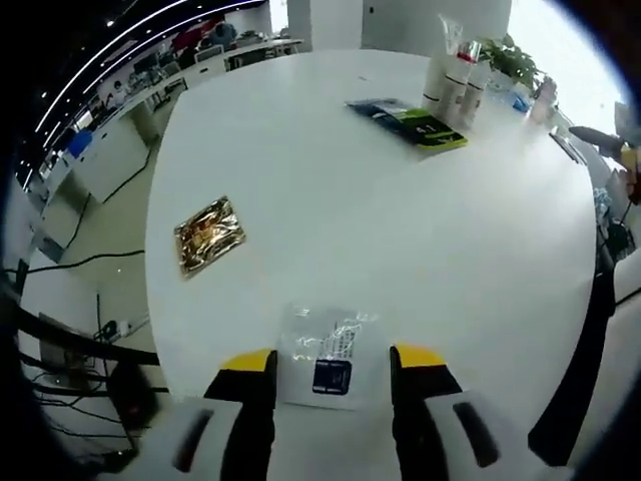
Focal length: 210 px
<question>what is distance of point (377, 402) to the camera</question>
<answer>Roughly 10.5 cm from the viewpoint.</answer>
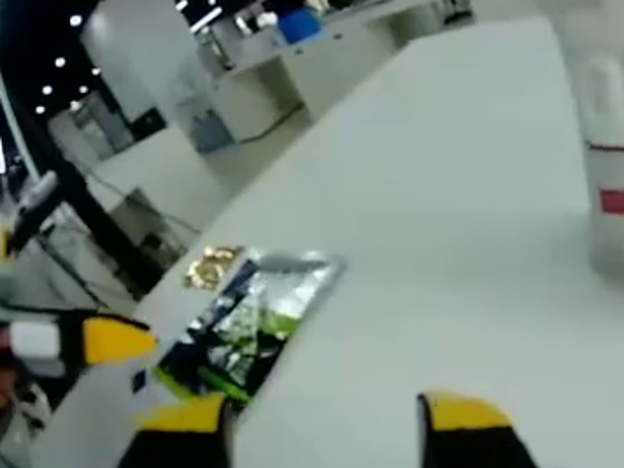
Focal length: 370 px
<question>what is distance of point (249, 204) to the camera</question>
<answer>Roughly 47.6 cm from the viewpoint.</answer>
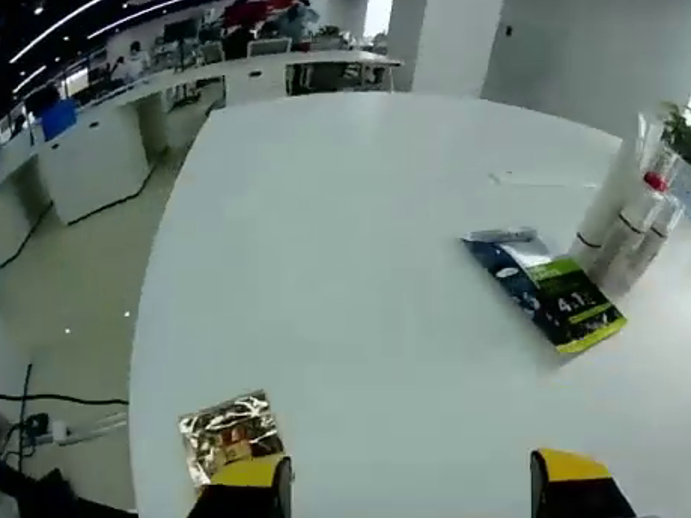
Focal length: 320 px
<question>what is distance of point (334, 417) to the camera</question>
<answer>Roughly 17.3 cm from the viewpoint.</answer>
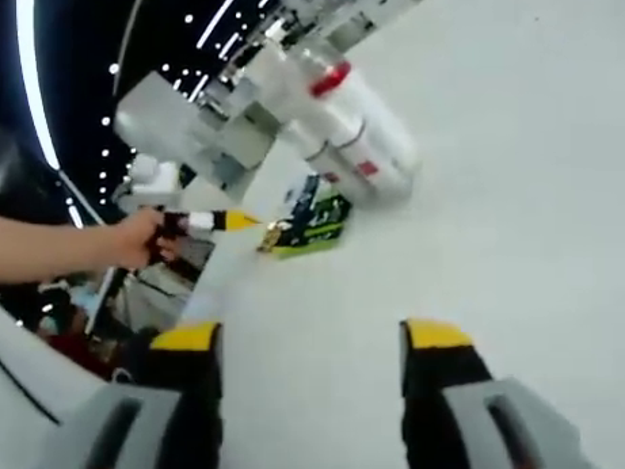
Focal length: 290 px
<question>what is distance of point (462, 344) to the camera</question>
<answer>Roughly 8.6 cm from the viewpoint.</answer>
